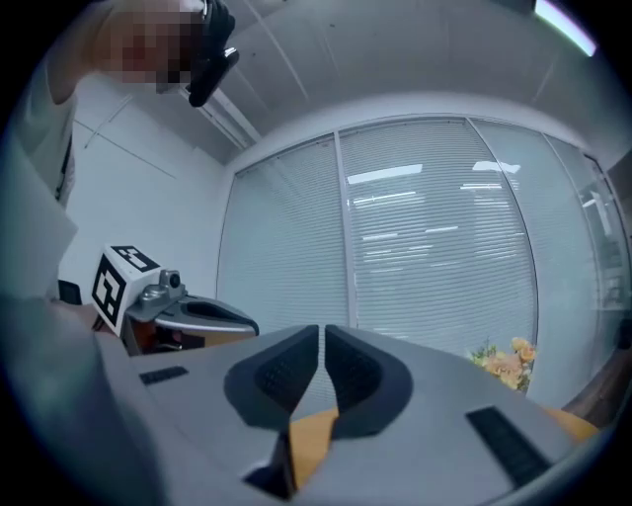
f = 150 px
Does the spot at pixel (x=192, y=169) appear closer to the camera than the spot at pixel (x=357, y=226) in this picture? No
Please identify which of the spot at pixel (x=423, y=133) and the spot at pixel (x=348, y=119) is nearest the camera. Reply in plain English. Of the spot at pixel (x=423, y=133) and the spot at pixel (x=348, y=119), nearest the camera position is the spot at pixel (x=423, y=133).
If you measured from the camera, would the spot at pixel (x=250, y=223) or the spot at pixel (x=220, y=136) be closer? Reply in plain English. Of the spot at pixel (x=250, y=223) and the spot at pixel (x=220, y=136), the camera is closer to the spot at pixel (x=250, y=223).
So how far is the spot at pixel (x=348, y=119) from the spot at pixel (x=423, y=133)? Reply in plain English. Measured point to point, the spot at pixel (x=348, y=119) and the spot at pixel (x=423, y=133) are 565mm apart.
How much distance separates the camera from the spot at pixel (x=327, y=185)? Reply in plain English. From the viewpoint of this photo, the spot at pixel (x=327, y=185) is 885mm away.
